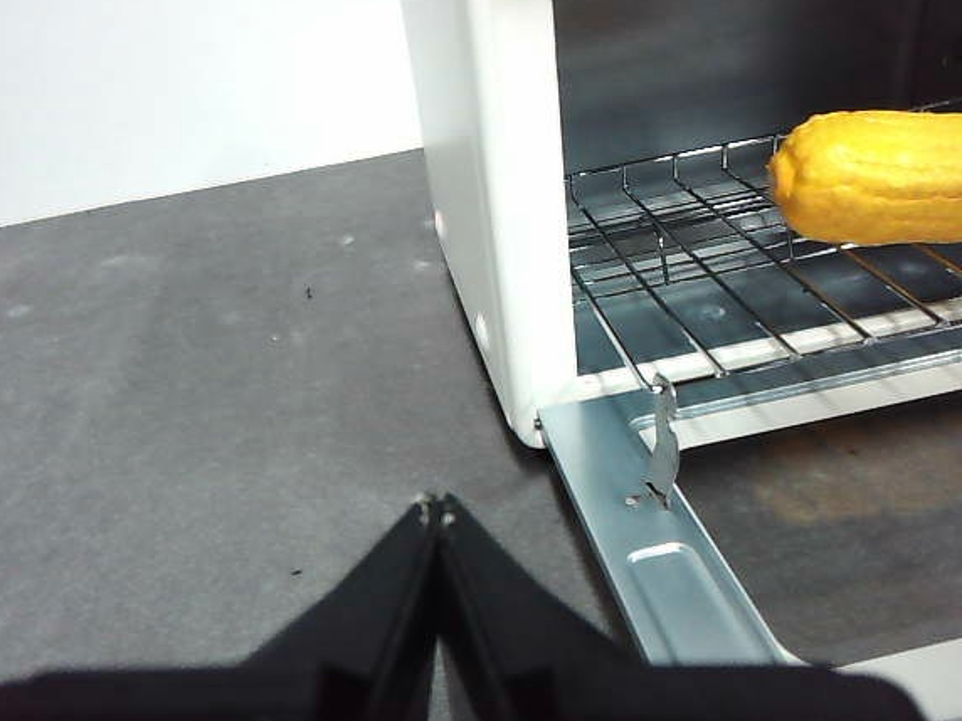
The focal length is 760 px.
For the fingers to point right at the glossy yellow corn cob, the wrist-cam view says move up.
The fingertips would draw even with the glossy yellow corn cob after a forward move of 0.15 metres.
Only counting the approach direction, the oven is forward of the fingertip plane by 0.36 metres.
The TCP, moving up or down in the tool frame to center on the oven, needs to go 0.06 metres up.
